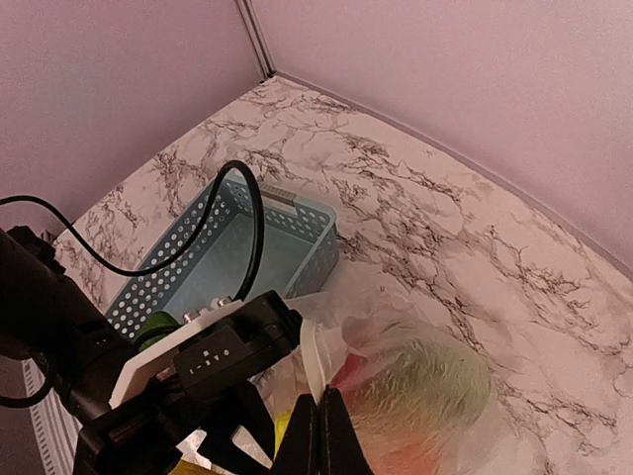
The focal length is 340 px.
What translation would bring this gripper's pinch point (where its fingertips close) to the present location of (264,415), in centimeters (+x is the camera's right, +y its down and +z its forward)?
(-2.6, 5.2, 8.3)

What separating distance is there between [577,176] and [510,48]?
7.33 inches

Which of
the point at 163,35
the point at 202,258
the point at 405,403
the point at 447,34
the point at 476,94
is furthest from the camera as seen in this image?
the point at 163,35

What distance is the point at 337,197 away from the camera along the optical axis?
513 mm

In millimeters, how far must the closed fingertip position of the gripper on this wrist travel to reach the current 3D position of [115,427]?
88

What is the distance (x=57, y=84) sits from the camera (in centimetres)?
54.4

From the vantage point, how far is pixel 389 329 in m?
0.35

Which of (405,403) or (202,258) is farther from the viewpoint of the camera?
(202,258)

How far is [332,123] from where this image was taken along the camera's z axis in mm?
625

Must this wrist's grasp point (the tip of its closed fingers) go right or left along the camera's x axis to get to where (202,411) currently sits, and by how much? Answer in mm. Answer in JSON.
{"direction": "left", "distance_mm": 55}

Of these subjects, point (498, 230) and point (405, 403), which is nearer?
point (405, 403)

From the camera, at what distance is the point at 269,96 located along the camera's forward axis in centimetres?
74.8

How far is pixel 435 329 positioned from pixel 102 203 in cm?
71.9

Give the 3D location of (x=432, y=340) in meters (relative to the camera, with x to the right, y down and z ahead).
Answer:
(0.130, 0.111, 0.329)

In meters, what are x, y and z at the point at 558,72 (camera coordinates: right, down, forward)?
(0.286, -0.185, 0.287)

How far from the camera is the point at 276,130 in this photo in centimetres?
65.6

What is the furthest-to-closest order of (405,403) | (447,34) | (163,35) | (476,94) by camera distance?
(163,35), (476,94), (447,34), (405,403)

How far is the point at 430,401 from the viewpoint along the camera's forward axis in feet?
0.95

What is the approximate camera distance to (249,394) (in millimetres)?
177

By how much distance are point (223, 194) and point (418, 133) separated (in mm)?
357

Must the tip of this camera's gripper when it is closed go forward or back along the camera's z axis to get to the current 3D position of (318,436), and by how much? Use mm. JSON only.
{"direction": "back", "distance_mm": 19}

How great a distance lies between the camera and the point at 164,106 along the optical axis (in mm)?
751

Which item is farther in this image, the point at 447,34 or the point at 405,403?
the point at 447,34

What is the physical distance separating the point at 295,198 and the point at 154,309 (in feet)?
0.87

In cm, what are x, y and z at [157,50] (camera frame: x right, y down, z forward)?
(-34.8, -42.5, 65.8)

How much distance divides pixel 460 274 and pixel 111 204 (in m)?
0.69

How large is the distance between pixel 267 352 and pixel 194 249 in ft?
1.36
